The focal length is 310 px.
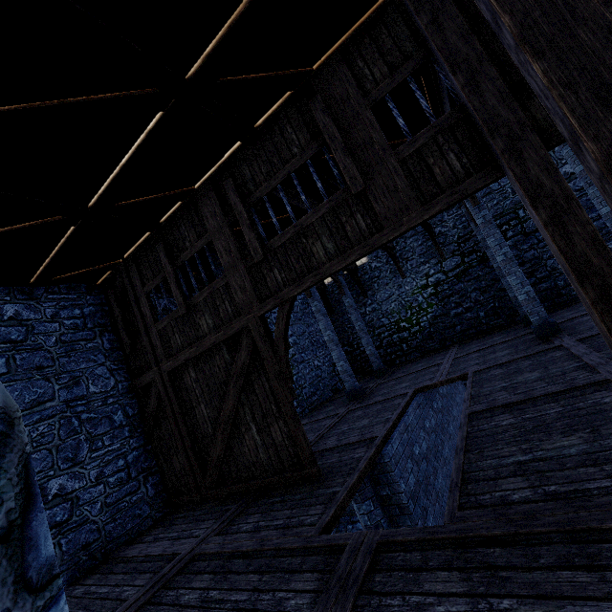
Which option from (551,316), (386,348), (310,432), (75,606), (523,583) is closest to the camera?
(523,583)

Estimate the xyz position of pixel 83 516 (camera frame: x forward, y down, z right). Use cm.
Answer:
(594, 409, -432)

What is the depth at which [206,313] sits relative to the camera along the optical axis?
6176mm

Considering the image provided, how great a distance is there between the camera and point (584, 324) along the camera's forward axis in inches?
314

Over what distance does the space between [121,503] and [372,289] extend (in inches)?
534

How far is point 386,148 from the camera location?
13.8 feet

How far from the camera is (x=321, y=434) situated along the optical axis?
26.7 ft

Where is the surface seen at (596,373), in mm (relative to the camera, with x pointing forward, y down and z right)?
(4809, 1059, 4561)

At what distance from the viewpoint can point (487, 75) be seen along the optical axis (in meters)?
3.35

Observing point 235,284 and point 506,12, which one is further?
point 235,284

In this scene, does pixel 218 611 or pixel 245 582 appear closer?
pixel 218 611

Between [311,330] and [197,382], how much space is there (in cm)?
984

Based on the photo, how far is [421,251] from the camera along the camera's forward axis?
15.2 meters

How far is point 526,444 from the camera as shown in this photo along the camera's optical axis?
12.1 ft

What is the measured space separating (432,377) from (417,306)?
6624 millimetres

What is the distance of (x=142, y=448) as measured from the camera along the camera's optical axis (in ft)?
23.9

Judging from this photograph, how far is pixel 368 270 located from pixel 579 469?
1418 cm

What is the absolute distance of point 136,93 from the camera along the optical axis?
3.95 meters

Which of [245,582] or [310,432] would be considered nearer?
[245,582]

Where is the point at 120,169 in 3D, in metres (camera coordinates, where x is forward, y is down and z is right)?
(4.91, -2.19, -2.99)

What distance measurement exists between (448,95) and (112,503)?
34.5 feet

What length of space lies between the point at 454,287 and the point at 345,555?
1367 cm

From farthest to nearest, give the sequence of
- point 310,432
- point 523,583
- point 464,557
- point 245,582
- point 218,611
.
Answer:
1. point 310,432
2. point 245,582
3. point 218,611
4. point 464,557
5. point 523,583
